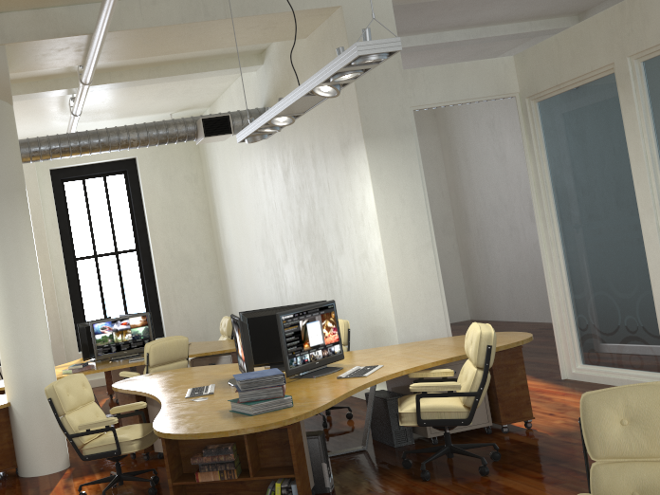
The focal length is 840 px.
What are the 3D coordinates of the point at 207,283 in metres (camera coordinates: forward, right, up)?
(15.13, -2.20, -0.64)

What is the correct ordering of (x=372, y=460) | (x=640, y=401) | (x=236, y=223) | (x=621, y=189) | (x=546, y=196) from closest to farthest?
1. (x=640, y=401)
2. (x=372, y=460)
3. (x=621, y=189)
4. (x=546, y=196)
5. (x=236, y=223)

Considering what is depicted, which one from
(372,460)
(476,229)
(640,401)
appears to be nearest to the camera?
(640,401)

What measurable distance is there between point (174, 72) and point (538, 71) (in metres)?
4.41

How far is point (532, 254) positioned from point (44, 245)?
321 inches

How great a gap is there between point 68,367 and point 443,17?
21.4 ft

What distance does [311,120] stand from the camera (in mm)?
10015

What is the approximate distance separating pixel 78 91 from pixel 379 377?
5.49m

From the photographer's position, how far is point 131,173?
14943mm

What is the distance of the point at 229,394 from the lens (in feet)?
20.9

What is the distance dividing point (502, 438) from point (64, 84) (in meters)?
6.70

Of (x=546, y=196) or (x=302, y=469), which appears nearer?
(x=302, y=469)

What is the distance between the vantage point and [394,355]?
7.44 meters

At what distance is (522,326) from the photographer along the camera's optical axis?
14.7m

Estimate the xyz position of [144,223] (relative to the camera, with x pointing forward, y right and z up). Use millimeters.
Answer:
(14973, -3323, 447)

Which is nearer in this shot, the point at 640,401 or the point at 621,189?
the point at 640,401

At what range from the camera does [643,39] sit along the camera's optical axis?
7.81 meters

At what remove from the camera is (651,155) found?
797cm

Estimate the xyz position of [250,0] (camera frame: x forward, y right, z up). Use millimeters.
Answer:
(8458, -789, 2460)

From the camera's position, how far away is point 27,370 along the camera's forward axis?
7698mm

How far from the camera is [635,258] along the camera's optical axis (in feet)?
27.5

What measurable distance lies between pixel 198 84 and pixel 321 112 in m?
3.31

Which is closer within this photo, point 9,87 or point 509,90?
point 9,87
